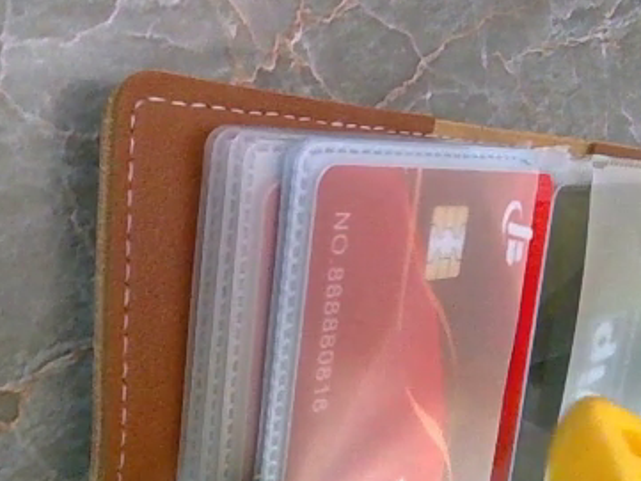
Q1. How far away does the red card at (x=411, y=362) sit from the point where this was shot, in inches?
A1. Approximately 4.1 inches.

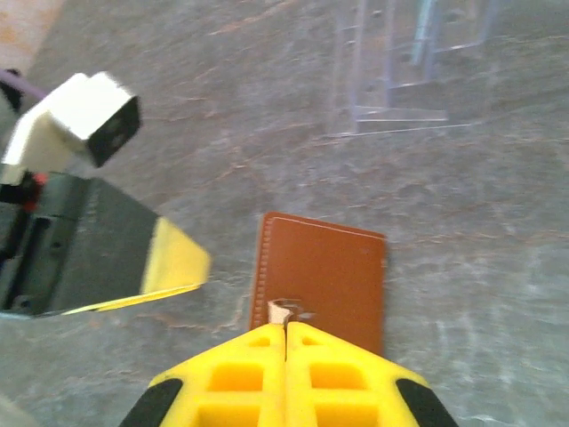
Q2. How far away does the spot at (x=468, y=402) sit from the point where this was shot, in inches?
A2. Approximately 6.7 inches.

